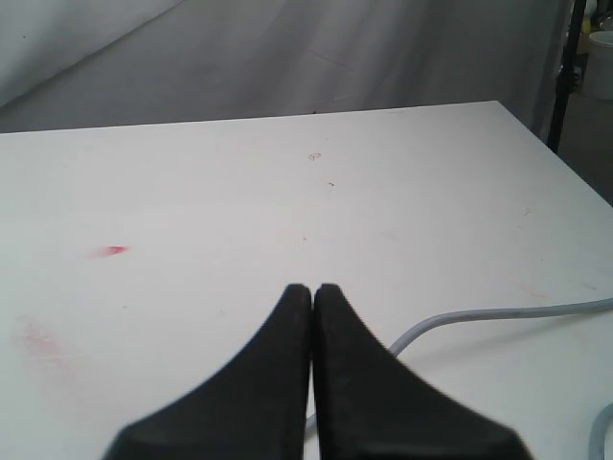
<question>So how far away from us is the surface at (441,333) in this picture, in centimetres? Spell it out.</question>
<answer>thirty-three centimetres</answer>
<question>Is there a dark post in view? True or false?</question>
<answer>true</answer>
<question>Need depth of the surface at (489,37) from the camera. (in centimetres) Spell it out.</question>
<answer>ninety-three centimetres</answer>
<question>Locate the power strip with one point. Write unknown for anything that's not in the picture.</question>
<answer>unknown</answer>
